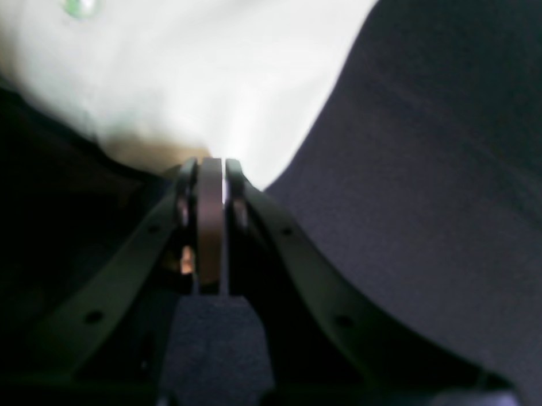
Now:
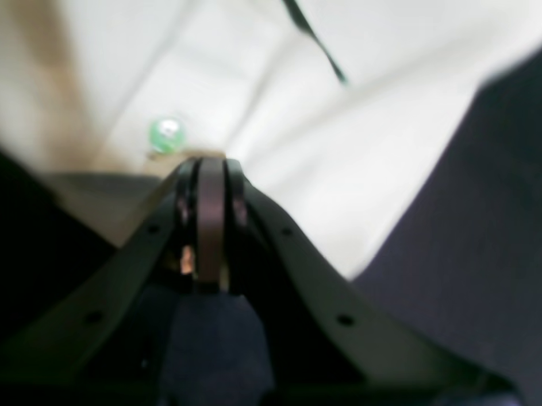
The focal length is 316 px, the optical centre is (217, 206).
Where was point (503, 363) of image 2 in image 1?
[416, 260]
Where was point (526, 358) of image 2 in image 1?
[434, 255]
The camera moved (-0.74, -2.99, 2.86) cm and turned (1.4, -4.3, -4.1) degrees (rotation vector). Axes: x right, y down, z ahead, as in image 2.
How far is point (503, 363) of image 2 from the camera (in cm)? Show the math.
Same point in image 1: (416, 260)
Lens distortion: small
With the camera's turn undone = (416, 260) rotated by (-1.4, 4.3, 4.1) degrees = (447, 287)
Shift in y = 287 − 363 = -76 px
Pixels from centre = 287 − 206 = 81 px
Depth = (focal length × move down − pixels from centre × move ahead) / shift = (316 × (-2.99) − 81 × 2.86) / (-76) = (-944.84 − 231.66) / (-76) = -1176.5 / (-76) = 15.5 cm
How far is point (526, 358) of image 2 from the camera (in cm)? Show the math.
Same point in image 1: (434, 255)
Lens distortion: too large to triangulate
Depth by eye ≈ 14.9 cm
